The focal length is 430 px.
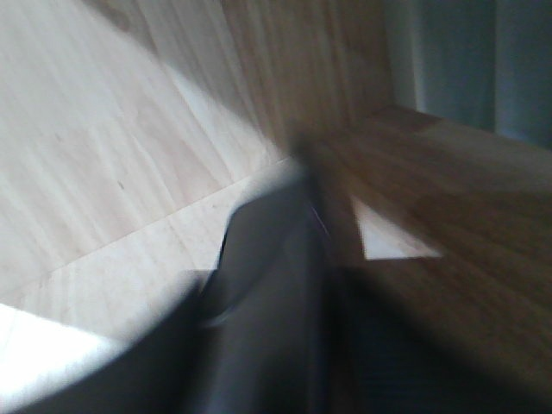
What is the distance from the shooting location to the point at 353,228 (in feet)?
0.728

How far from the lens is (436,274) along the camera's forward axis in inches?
7.29

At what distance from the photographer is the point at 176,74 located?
247 millimetres

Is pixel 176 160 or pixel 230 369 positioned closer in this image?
pixel 230 369

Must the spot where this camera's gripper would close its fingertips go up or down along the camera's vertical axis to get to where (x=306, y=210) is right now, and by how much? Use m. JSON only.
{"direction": "up", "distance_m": 0.024}

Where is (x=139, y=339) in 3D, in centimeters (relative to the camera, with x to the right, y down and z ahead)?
(-2.6, 2.7, 8.0)

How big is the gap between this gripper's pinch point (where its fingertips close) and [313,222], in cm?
3.6

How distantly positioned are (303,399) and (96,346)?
107 mm

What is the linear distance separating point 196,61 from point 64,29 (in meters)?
0.069

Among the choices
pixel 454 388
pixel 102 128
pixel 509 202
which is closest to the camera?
pixel 454 388

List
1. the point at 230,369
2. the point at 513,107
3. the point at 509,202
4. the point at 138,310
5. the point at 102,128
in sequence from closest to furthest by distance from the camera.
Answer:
the point at 230,369 → the point at 138,310 → the point at 509,202 → the point at 102,128 → the point at 513,107

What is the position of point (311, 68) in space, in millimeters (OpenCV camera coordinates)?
(21, -84, 283)

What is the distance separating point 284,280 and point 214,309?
0.020 meters

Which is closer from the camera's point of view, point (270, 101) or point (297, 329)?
point (297, 329)

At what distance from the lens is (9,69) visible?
0.211m

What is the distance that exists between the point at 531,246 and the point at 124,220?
0.723ft

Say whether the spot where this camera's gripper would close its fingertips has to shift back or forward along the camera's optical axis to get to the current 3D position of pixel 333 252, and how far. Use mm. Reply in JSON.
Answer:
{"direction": "forward", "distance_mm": 88}

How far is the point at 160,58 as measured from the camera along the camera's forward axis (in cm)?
24.0

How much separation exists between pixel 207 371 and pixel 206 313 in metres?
0.017

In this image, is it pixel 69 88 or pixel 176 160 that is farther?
pixel 176 160

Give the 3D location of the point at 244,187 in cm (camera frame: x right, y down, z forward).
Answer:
(-2.4, -0.5, 28.8)

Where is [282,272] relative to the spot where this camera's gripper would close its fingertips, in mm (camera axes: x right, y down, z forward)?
(0, -8, -1)

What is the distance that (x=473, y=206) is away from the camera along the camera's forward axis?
21.4 cm

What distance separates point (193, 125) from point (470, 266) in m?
0.172

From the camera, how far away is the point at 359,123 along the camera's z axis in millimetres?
314

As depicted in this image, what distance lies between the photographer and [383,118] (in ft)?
1.025

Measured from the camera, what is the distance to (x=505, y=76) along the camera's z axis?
273 mm
